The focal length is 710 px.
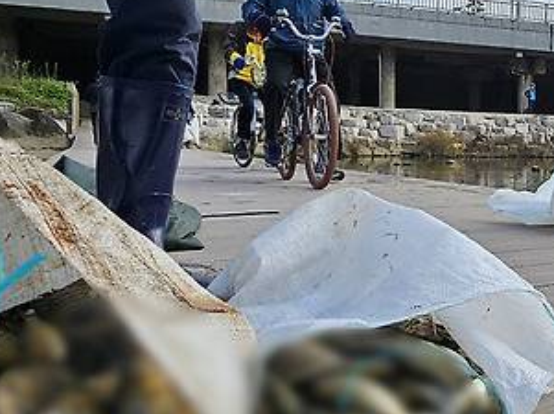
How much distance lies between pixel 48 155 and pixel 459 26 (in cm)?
1568

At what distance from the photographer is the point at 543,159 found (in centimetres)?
1405

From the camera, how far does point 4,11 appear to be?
1606 centimetres

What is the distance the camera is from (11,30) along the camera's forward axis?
1696 centimetres

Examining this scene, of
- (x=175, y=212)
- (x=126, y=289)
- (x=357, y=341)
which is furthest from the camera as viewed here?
(x=175, y=212)

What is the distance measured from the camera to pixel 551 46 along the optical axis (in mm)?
18697

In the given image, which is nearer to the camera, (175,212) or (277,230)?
(277,230)

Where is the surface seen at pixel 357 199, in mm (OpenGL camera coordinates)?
(154, 14, -1339)

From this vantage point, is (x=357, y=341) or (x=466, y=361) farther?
(x=466, y=361)

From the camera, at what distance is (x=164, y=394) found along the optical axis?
27 centimetres

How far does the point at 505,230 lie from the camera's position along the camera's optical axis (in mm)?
2634

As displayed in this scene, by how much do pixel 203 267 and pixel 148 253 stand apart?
103 centimetres

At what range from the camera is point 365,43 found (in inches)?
729

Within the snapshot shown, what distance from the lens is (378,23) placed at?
17.2m

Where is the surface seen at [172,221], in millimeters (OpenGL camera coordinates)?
(-299, -43, -2048)

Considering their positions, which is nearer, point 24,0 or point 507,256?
point 507,256

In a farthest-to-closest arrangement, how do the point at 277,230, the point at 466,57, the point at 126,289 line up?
1. the point at 466,57
2. the point at 277,230
3. the point at 126,289

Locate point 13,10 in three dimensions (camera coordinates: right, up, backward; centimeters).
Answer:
(-572, 428, -1580)

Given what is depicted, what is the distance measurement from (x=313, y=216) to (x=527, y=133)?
15507 mm

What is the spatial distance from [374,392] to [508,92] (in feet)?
87.7

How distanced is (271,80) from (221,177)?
76 cm

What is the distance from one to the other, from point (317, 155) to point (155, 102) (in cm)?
303

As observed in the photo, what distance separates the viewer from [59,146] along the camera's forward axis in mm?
4778
